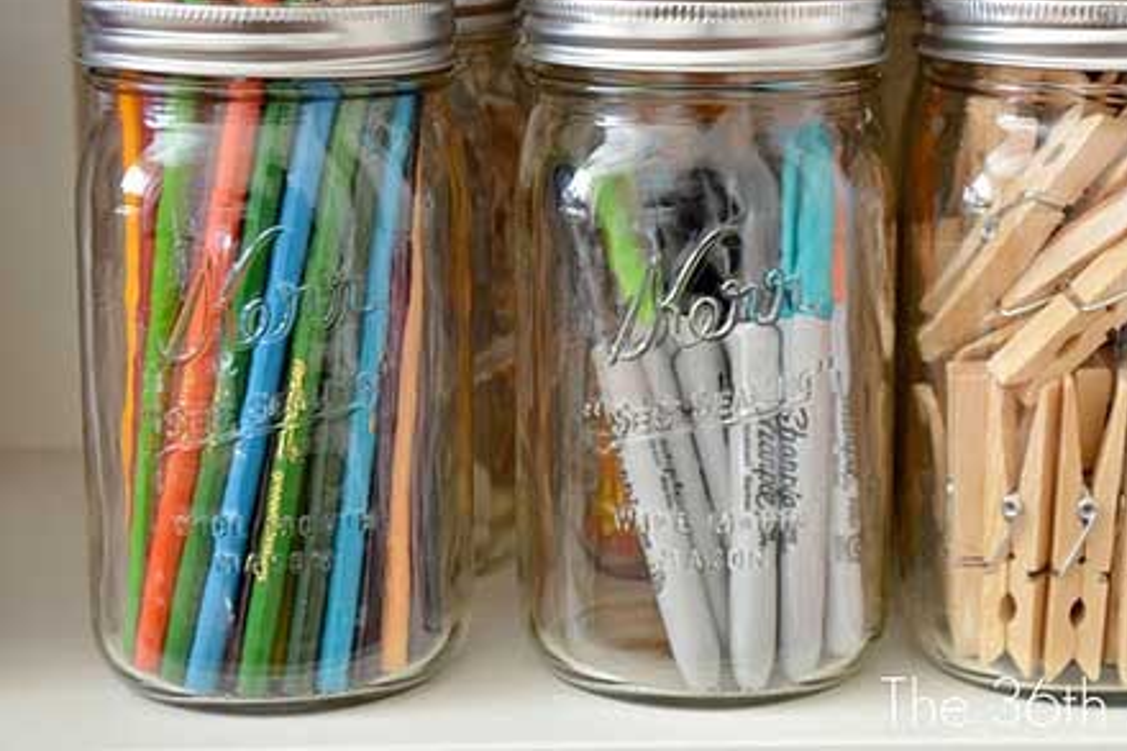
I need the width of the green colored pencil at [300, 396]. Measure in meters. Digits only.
0.007
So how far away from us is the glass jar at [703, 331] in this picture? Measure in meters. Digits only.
0.745
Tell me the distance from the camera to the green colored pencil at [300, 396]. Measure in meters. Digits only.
0.741
